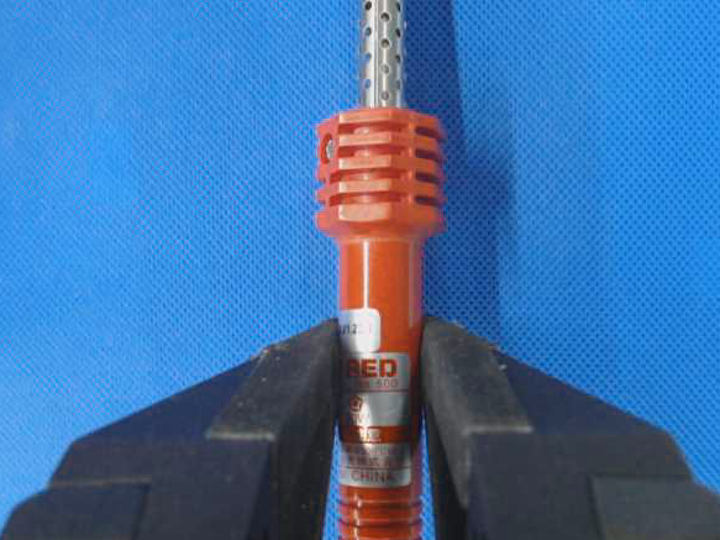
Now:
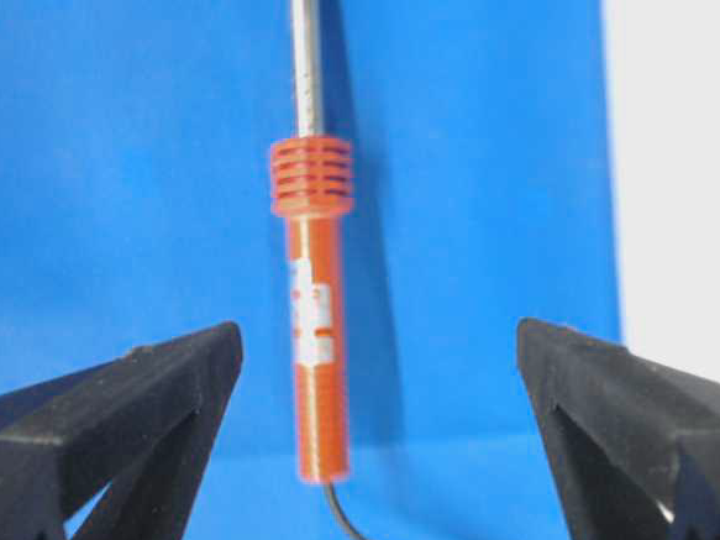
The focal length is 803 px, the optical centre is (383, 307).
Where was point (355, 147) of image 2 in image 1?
[454, 139]
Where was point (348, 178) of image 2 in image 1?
[442, 186]
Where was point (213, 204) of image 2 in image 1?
[222, 212]
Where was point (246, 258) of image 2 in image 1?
[266, 302]
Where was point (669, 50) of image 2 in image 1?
out of view
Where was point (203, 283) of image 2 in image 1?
[196, 335]
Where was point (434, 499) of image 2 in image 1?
out of view
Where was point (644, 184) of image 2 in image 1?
out of view
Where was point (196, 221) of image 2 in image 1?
[195, 238]
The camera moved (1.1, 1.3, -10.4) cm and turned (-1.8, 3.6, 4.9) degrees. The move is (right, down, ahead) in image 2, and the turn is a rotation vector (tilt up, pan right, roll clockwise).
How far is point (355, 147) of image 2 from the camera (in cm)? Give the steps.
Same point in image 1: (454, 139)
Lens distortion: small
With the camera's turn undone = (454, 139) rotated by (1.8, -3.6, -4.9) degrees = (388, 110)
Shift in y = 110 - 147 = -37 px
Pixels from centre = 110 - 307 = -197 px
Depth = (focal length · move down - pixels from centre · move ahead) / shift = (803 · 1.3 - (-197) · (-10.4)) / (-37) = (1043.9 - 2048.8) / (-37) = -1004.9 / (-37) = 27.2 cm
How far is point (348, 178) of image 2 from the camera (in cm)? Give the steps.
Same point in image 1: (442, 186)
Lens distortion: small
With the camera's turn undone = (442, 186) rotated by (1.8, -3.6, -4.9) degrees = (380, 158)
Shift in x = 380 - 348 = 32 px
Pixels from centre = 380 - 383 = -3 px
Depth = (focal length · move right - pixels from centre · move ahead) / shift = (803 · 1.1 - (-3) · (-10.4)) / 32 = (883.3 - 31.2) / 32 = 852.1 / 32 = 26.6 cm
